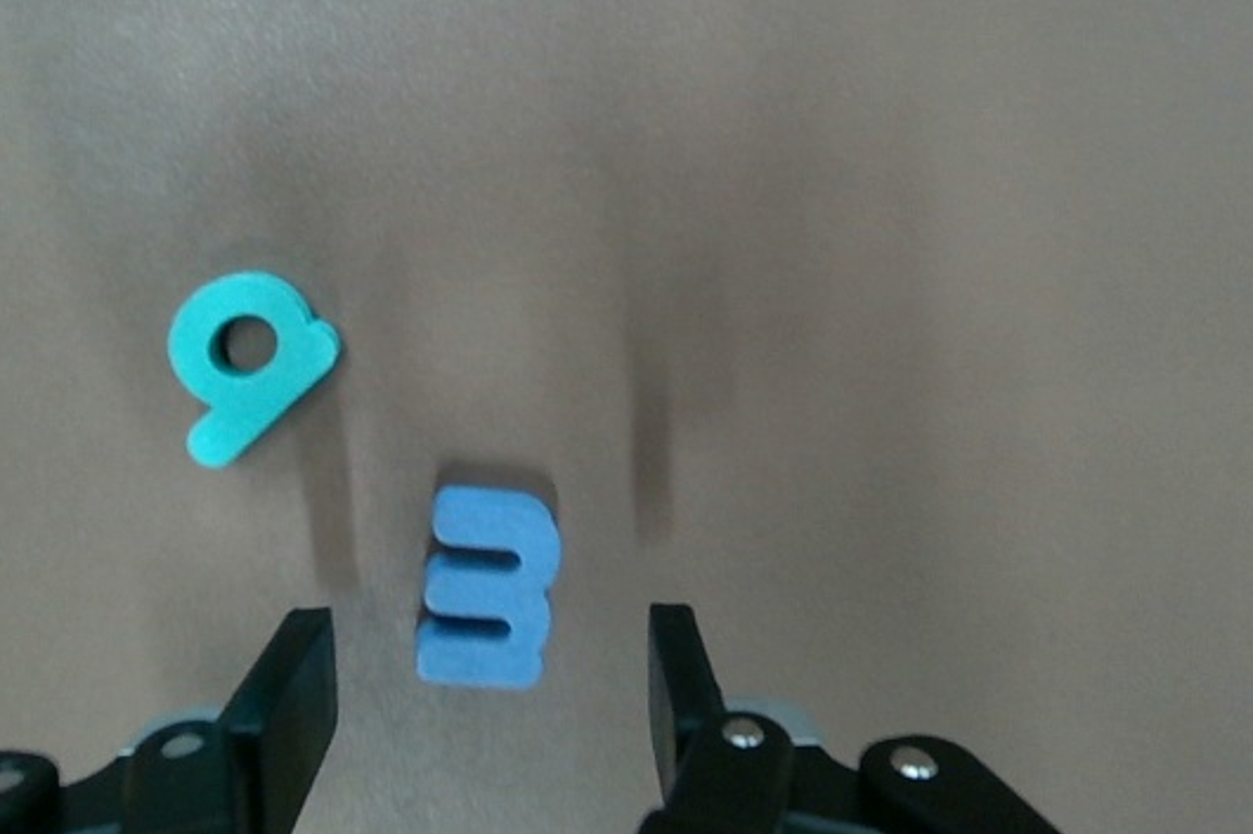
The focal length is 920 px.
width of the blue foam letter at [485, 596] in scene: 2.2 cm
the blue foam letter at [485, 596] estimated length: 3.7 cm
